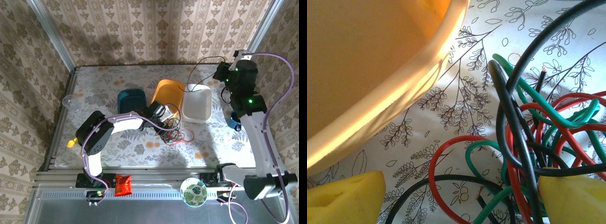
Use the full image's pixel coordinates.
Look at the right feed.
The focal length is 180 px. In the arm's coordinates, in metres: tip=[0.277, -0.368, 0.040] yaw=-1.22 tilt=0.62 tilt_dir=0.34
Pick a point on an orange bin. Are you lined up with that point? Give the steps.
Orange bin: pixel (363, 56)
Spot straight below the gripper: (461, 172)
Gap right in the picture ≈ -0.065 m
Gap up in the picture ≈ 0.078 m
Picture right, in the arm's axes = (cos(yaw), sin(yaw)) = (cos(-1.22), sin(-1.22)) = (0.344, -0.939)
Picture up, in the arm's axes = (-sin(yaw), cos(yaw)) = (0.939, 0.344)
Move = gap right · picture right + gap up · picture up = -0.065 · (0.344, -0.939) + 0.078 · (0.939, 0.344) = (0.051, 0.088) m
New position = tip + move = (0.277, -0.368) + (0.051, 0.088) = (0.328, -0.280) m
Length of the move = √(0.051² + 0.088²) = 0.102 m
Lined up (within 0.02 m)? 0.102 ≥ 0.02, so no
